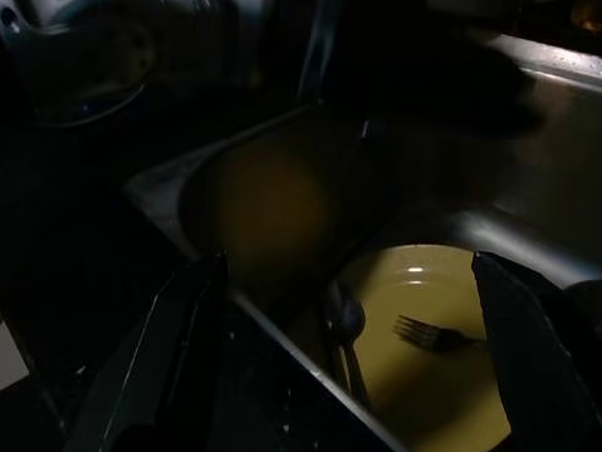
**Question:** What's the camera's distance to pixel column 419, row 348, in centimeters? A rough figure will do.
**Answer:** about 40 centimeters

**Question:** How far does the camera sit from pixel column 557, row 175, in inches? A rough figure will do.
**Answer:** about 18 inches

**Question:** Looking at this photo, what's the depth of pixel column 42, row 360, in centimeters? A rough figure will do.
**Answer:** about 17 centimeters

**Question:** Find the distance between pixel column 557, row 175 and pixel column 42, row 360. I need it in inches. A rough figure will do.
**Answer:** about 17 inches

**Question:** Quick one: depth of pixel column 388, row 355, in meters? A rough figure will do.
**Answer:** about 0.40 meters

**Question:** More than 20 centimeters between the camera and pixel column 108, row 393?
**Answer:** no

